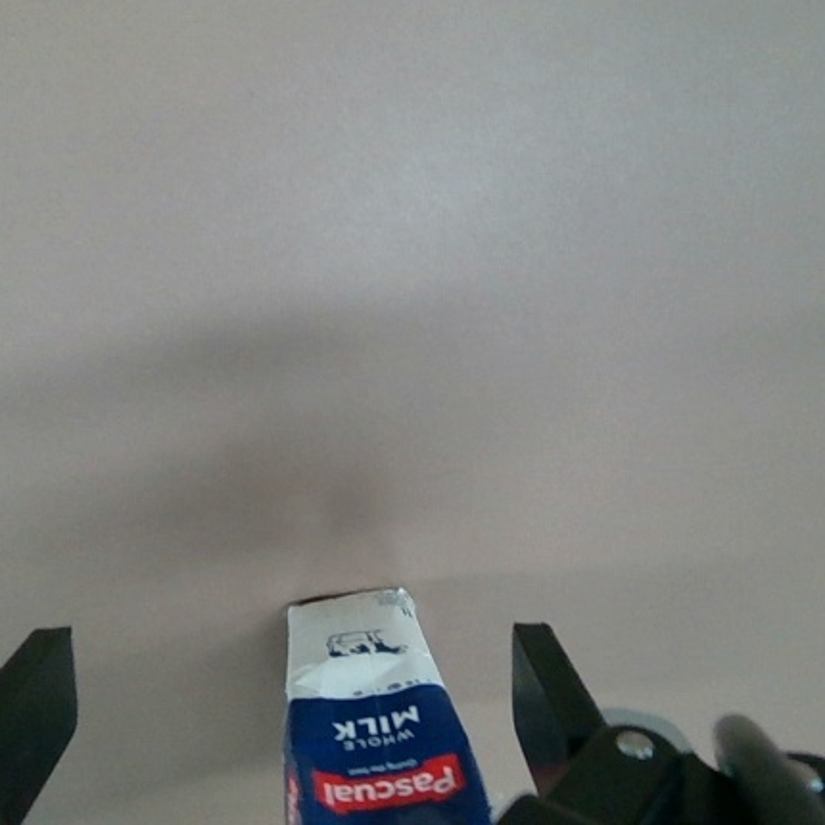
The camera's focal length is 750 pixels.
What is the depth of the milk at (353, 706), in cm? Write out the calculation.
Actual size ≈ 7.1 cm
Endpoints: (286, 706), (453, 706)
Size in the image = 453 - 286 = 167 px
Depth = focal length * actual size / size in the image = 750 * 7.1 / 167 = 31.9 cm
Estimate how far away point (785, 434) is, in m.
0.423
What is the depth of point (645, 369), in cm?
41.7
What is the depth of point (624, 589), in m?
0.435
